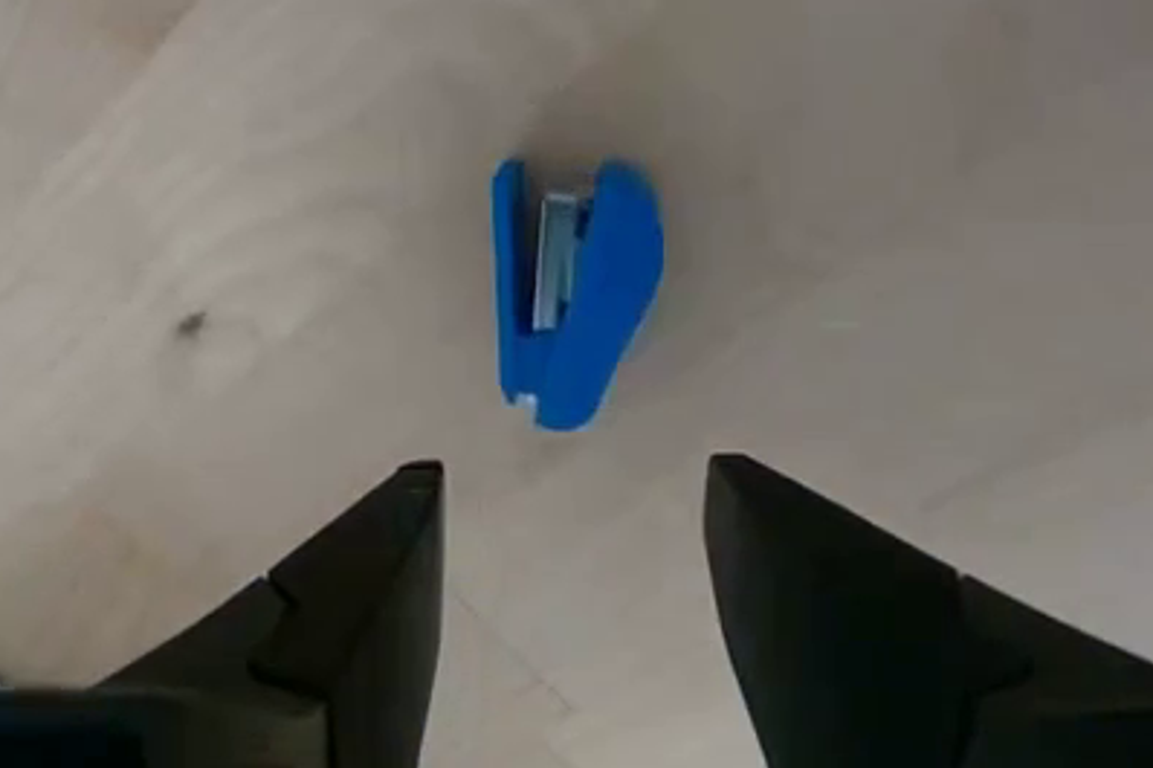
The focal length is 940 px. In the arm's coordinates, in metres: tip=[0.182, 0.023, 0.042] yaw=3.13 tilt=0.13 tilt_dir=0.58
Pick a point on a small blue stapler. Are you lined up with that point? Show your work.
Small blue stapler: at (577, 256)
Spot straight below the gripper: (581, 371)
Error right in the image ≈ -0.001 m
Error up in the image ≈ 0.017 m
Image right, in the arm's axes = (cos(yaw), sin(yaw)) = (cos(3.13), sin(3.13)) = (-1.000, 0.012)
Image up, in the arm's axes = (-sin(yaw), cos(yaw)) = (-0.012, -1.000)
Move = error right · image right + error up · image up = -0.001 · (-1.000, 0.012) + 0.017 · (-0.012, -1.000) = (0.001, -0.017) m
Goal = tip + move = (0.182, 0.023) + (0.001, -0.017) = (0.183, 0.006) m
Length of the move = √(0.001² + (-0.017)²) = 0.017 m
Lined up (within 0.02 m)? 0.017 < 0.02, so yes
